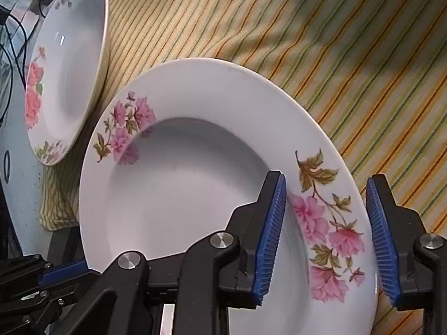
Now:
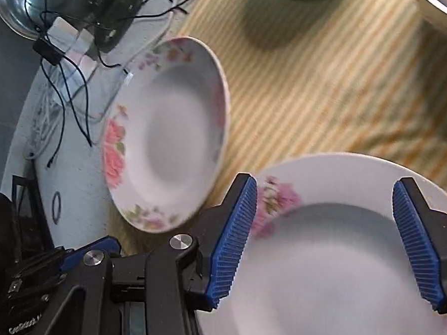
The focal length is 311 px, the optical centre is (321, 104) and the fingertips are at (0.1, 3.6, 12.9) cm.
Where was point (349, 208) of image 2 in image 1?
[199, 123]
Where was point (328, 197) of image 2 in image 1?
[178, 111]
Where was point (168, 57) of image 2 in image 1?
out of view
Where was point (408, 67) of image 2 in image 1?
out of view
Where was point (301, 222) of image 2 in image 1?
[161, 142]
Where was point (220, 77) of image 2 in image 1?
[105, 1]
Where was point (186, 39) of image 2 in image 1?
out of view
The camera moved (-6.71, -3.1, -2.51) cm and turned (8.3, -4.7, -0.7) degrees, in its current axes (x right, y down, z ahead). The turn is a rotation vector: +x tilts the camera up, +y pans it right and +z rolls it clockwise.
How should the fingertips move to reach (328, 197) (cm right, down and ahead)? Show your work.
In image 1: (178, 111)
Lens distortion: too large to triangulate
Depth by eye ≈ 17.8 cm
Right of the camera ≈ 0.4 cm
Down from the camera ≈ 5.5 cm
Offset = (right, down, depth) - fingertips = (0.4, 5.5, 17.8) - (0.1, 3.6, 12.9) = (0.3, 1.9, 4.9) cm
Between the fingers? no
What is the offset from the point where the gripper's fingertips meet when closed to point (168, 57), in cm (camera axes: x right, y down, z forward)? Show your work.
In image 1: out of view, so can't triangulate
Depth by eye ≈ 27.3 cm
Right of the camera ≈ -14.9 cm
Down from the camera ≈ -4.6 cm
Offset = (right, down, depth) - fingertips = (-14.9, -4.6, 27.3) - (0.1, 3.6, 12.9) = (-15.0, -8.2, 14.4) cm
Between the fingers? no
